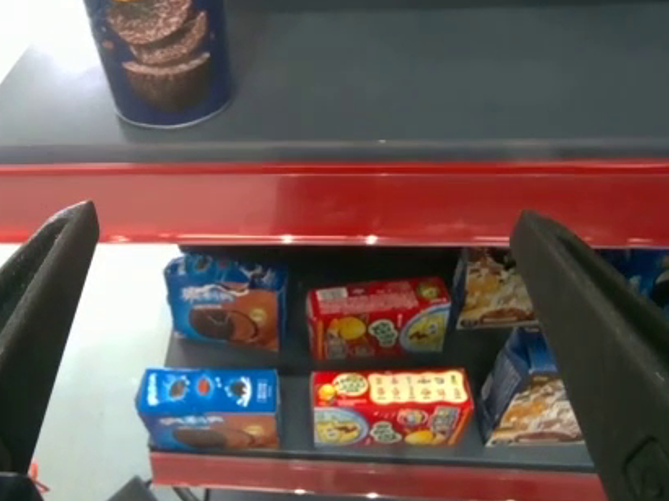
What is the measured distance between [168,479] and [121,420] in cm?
61.9

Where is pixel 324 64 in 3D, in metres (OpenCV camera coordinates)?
(-0.006, -0.102, 0.293)

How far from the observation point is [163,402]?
491 mm

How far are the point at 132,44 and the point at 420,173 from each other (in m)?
0.143

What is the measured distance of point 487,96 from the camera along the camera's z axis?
0.275 m

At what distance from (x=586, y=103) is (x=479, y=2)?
11.3 centimetres

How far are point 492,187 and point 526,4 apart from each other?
15.6 centimetres

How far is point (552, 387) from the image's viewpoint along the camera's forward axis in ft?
1.583

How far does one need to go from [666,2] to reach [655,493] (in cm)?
35.2

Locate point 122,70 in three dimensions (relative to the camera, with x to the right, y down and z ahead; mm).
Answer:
(-99, -85, 239)

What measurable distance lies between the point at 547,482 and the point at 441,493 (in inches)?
4.05

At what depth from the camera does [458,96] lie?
0.900 feet

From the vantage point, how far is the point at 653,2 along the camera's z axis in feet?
1.132

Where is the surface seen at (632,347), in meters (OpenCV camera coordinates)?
(0.048, 0.016, 0.092)

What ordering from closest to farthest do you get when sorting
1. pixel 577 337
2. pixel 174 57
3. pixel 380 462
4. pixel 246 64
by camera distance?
pixel 577 337 → pixel 174 57 → pixel 246 64 → pixel 380 462

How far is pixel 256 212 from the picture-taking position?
0.842 ft

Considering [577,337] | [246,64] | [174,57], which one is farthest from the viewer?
[246,64]

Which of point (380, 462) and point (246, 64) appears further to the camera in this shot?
point (380, 462)

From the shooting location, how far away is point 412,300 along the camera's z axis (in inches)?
22.69

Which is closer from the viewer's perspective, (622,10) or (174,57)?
(174,57)

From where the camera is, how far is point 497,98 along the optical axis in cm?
27.4

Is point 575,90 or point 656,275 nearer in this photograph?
point 575,90

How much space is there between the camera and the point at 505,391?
1.662 ft
